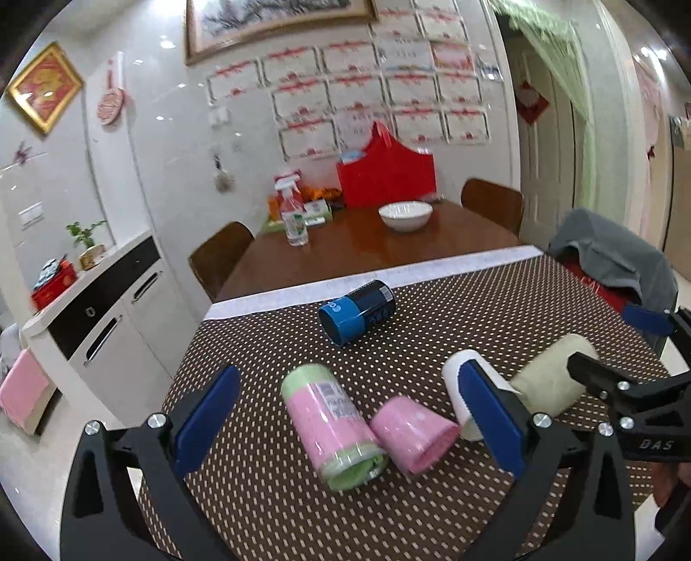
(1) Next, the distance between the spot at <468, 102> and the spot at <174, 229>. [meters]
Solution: about 1.750 m
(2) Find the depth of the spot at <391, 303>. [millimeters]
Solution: about 412 mm
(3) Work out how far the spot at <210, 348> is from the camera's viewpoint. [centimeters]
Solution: about 44.4 cm
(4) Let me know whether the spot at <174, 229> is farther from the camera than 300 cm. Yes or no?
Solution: no
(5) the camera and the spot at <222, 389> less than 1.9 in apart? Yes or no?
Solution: no
